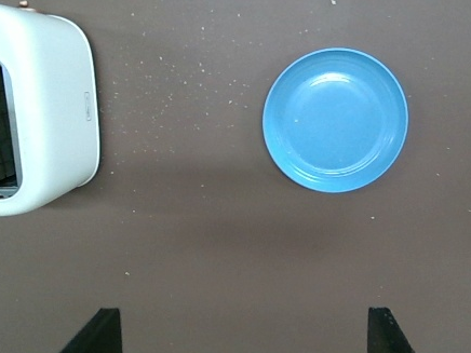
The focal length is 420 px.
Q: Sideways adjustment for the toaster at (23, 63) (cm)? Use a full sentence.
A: The left/right displacement of the toaster at (23, 63) relative to the tool tip is 23.9 centimetres to the left.
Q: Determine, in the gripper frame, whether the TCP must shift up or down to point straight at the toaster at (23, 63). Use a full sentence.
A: In the end effector's frame, pointing straight at the toaster at (23, 63) requires the gripper to move up.
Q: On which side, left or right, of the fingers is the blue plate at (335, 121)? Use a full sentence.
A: To reach the blue plate at (335, 121), the hand has to go right.
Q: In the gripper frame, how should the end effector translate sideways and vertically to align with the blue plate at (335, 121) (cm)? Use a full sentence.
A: In the gripper frame, pointing the fingers straight at the blue plate at (335, 121) calls for a shift of 9.7 centimetres to the right and 7.7 centimetres up.
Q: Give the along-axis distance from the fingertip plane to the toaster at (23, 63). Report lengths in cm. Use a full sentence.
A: The forward offset of the toaster at (23, 63) from the gripper's fingertips along the gripper's pointing direction is 26.2 centimetres.
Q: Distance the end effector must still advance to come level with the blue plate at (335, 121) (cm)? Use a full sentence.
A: Depth-wise, along the approach, the blue plate at (335, 121) lies in front of the fingers by 43.1 centimetres.
